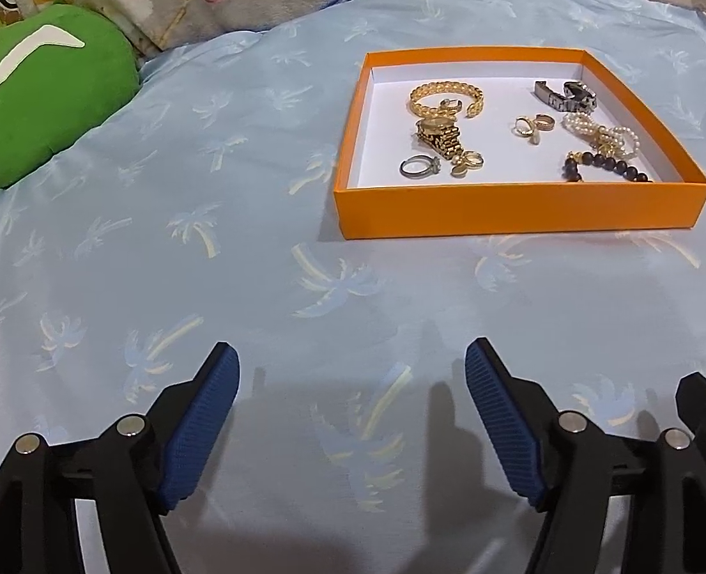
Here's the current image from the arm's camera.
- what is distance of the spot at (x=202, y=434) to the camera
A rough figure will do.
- 9cm
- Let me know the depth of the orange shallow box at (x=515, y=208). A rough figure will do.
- 17cm
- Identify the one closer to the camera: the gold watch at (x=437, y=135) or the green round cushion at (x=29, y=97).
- The gold watch
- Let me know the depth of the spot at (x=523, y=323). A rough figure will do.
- 15cm
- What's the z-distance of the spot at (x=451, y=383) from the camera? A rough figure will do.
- 14cm
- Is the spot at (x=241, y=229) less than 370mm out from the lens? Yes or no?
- Yes
